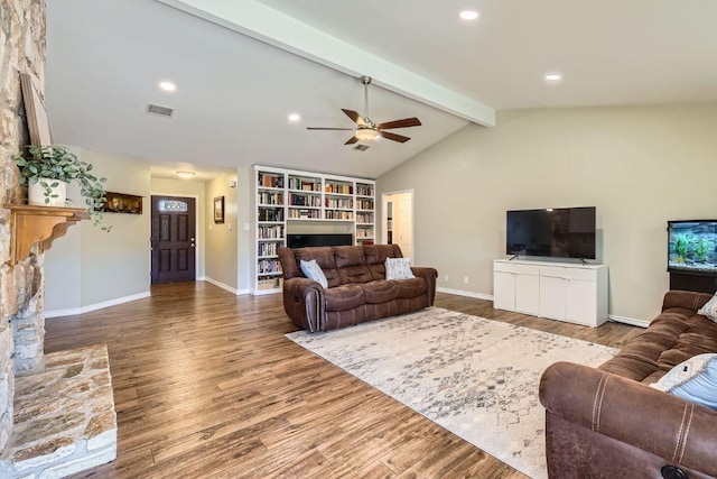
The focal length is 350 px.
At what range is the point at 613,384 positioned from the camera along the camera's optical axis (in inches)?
51.0

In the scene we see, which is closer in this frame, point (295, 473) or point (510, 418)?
point (295, 473)

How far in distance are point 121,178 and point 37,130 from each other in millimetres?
4223

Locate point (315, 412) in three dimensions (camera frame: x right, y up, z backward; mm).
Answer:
(-287, -1147, -2297)

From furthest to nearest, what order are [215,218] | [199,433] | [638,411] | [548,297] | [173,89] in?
[215,218]
[548,297]
[173,89]
[199,433]
[638,411]

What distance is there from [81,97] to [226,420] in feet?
12.8

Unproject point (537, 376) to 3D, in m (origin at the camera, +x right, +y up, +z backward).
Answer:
(1.45, -1.11, -2.81)

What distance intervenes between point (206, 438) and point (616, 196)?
5.19m

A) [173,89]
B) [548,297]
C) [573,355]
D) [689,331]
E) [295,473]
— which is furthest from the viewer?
[548,297]

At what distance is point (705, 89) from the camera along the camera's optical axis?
340 centimetres

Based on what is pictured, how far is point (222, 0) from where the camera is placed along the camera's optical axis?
9.04 ft

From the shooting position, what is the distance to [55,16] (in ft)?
9.23

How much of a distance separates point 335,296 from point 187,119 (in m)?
3.07

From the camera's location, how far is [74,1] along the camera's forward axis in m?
2.69

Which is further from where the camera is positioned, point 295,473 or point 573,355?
point 573,355

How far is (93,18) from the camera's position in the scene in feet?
9.44

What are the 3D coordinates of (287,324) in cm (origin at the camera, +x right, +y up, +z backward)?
(-90, -108, -438)

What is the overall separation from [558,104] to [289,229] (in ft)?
16.4

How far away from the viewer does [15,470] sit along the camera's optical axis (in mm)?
1606

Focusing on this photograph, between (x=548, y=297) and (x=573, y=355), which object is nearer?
(x=573, y=355)

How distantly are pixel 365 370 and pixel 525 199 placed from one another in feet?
12.9

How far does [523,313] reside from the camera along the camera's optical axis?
493 cm

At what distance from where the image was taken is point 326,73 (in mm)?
4031
